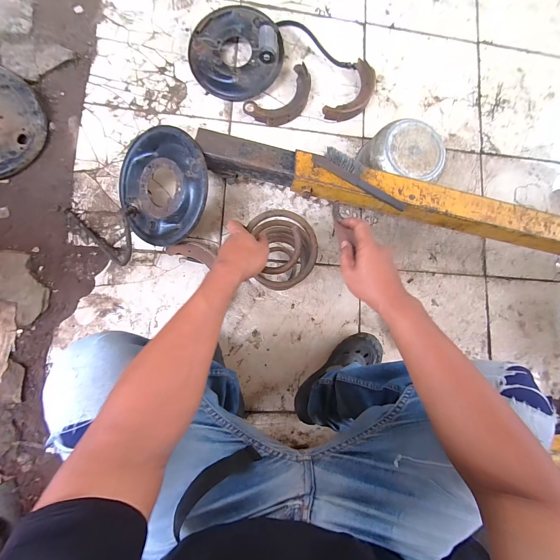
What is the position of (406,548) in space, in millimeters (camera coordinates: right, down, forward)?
(158, 334, 334)

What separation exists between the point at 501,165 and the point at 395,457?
976mm

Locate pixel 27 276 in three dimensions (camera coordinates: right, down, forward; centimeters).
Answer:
(-62.6, -0.8, 66.5)

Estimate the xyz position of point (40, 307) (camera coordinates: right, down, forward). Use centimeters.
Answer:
(-59.4, 6.7, 66.6)

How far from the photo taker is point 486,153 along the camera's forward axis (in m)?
0.865

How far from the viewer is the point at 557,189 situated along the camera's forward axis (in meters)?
0.877

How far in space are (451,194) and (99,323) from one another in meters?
0.936

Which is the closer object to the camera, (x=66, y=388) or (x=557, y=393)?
(x=66, y=388)

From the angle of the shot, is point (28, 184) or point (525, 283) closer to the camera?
point (28, 184)

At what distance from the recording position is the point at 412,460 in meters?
0.343

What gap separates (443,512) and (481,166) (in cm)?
94.9

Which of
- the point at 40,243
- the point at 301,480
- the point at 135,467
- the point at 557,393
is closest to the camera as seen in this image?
the point at 135,467

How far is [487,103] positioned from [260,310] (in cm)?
99.6

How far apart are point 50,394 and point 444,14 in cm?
140.3

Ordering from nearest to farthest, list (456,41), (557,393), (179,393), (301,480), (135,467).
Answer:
(135,467), (179,393), (301,480), (557,393), (456,41)

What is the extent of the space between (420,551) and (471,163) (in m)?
0.985

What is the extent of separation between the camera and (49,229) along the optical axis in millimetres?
702

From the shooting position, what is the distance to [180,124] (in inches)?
30.14

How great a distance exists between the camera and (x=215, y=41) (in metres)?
0.764

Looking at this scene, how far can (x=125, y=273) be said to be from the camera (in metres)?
0.708

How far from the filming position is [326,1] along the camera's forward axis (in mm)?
848

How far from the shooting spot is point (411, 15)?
0.877 metres

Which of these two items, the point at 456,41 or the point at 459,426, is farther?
the point at 456,41
